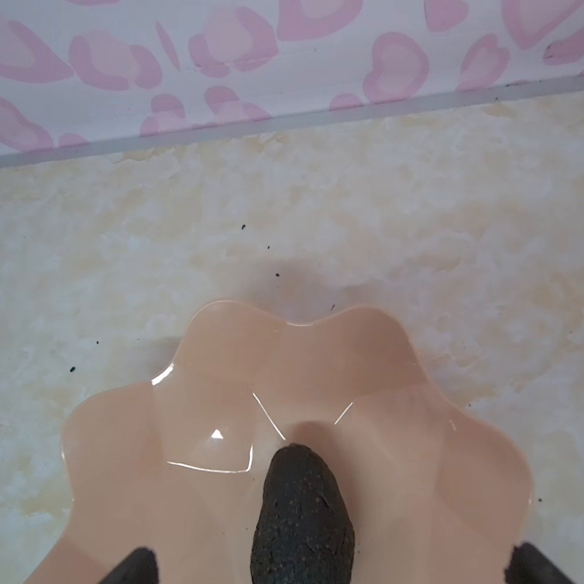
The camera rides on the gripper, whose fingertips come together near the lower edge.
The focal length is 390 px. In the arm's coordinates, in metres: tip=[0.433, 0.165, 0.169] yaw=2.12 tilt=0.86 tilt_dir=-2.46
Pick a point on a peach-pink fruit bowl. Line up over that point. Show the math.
Peach-pink fruit bowl: pixel (147, 478)
Where the gripper would land: (364, 535)
Gap right in the picture ≈ -0.127 m
Gap up in the picture ≈ 0.030 m
Picture right, in the arm's axes = (cos(yaw), sin(yaw)) = (cos(2.12), sin(2.12)) = (-0.522, 0.853)
Picture up, in the arm's axes = (-sin(yaw), cos(yaw)) = (-0.853, -0.522)
Move = gap right · picture right + gap up · picture up = -0.127 · (-0.522, 0.853) + 0.030 · (-0.853, -0.522) = (0.041, -0.124) m
Goal = tip + move = (0.433, 0.165) + (0.041, -0.124) = (0.474, 0.041) m
Length of the move = √(0.041² + (-0.124)²) = 0.131 m
Lined up already (within 0.02 m)? 0.131 ≥ 0.02, so no
